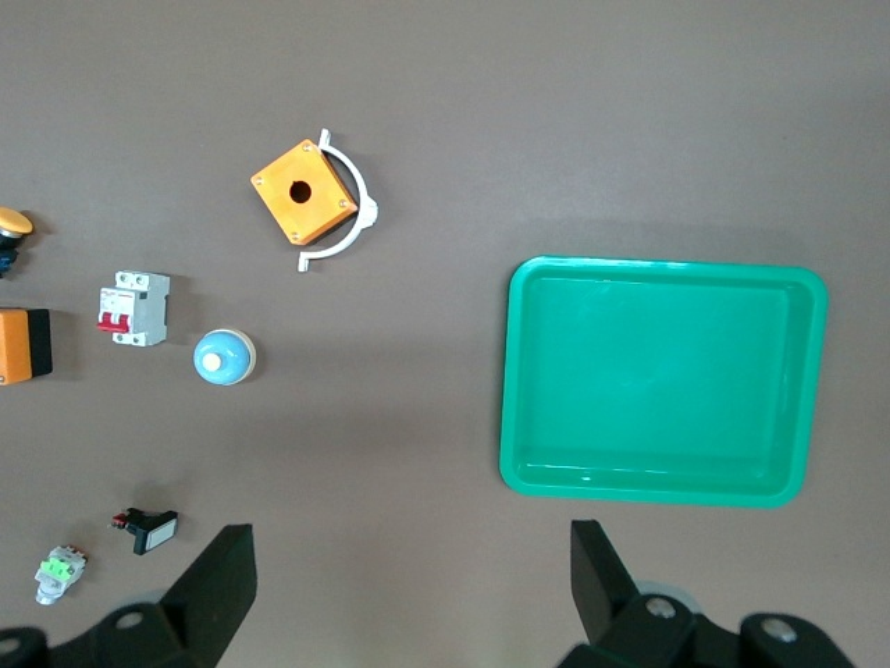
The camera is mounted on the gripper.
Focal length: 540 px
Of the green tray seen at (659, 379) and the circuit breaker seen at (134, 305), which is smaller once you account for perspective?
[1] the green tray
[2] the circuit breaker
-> 2
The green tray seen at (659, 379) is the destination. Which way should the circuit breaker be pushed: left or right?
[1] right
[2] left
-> 1
